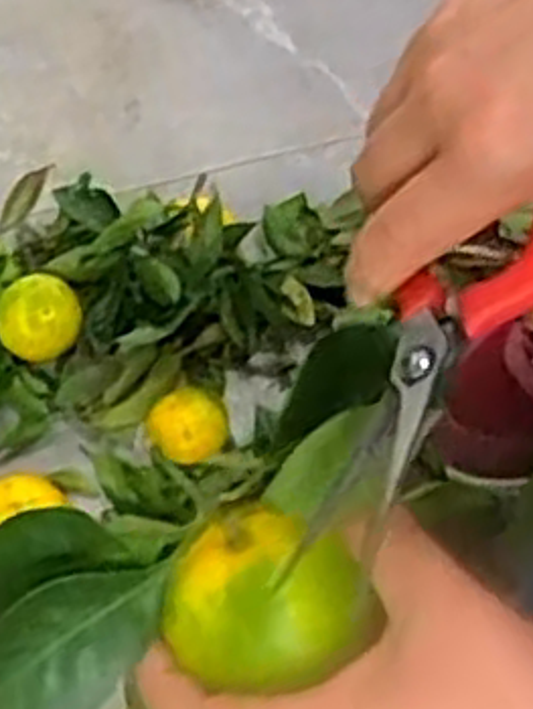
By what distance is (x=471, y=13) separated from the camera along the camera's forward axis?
0.340 m

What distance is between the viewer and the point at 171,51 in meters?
0.937

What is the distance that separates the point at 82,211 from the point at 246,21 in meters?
0.234

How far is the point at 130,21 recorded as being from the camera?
945 millimetres

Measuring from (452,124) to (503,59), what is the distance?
21mm

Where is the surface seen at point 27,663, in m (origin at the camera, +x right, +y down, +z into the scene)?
(-0.071, 0.091, 0.374)

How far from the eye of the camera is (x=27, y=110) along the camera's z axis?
904 millimetres

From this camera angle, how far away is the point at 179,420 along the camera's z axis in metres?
0.756

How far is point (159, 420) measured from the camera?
75.5 cm

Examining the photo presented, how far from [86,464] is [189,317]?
115 mm

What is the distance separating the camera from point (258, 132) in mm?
904

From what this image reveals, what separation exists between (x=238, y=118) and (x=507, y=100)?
603 millimetres

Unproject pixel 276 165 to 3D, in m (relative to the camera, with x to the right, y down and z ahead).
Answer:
(0.007, -0.136, 0.885)

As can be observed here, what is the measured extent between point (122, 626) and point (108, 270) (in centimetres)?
45.7

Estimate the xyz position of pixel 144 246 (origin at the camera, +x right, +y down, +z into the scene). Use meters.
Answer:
(-0.079, -0.070, 0.801)

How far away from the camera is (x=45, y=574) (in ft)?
1.282

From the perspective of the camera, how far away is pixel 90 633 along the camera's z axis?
38.0 cm

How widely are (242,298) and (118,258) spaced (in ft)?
0.280

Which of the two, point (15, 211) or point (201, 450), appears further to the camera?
point (15, 211)
